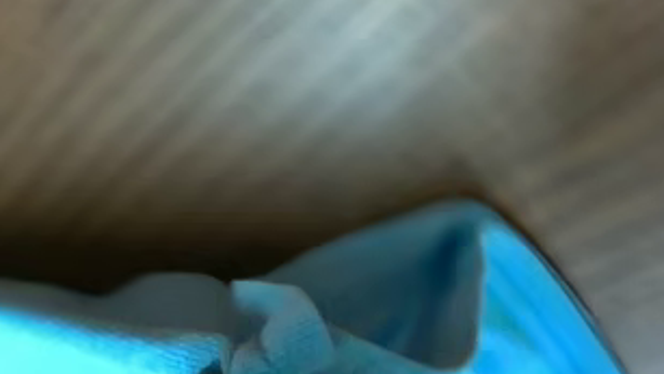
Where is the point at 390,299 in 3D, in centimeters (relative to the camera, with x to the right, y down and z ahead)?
(1.5, 3.0, 19.5)

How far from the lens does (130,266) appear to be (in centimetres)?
21.6

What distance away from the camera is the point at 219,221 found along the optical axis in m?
0.206

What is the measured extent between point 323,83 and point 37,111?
91 mm

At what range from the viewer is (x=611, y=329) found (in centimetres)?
19.2

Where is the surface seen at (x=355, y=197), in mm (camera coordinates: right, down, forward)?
(6, 3, 196)

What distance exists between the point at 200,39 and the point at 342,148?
50 mm

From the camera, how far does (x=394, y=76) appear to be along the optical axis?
0.607 feet

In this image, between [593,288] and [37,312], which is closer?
[593,288]

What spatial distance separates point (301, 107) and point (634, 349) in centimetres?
10.6

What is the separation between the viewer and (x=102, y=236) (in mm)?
215

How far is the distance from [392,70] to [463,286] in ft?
0.194

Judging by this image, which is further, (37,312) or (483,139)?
(37,312)

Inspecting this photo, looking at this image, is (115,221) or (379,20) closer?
(379,20)

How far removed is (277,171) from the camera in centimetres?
19.8

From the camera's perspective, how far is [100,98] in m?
0.203

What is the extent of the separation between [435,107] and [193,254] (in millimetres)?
84

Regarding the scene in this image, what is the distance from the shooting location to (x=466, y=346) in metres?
0.189

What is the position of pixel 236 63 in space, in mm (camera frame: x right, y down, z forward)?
(-27, -34, 192)

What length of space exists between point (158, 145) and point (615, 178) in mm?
122

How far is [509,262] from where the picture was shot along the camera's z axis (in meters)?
0.188
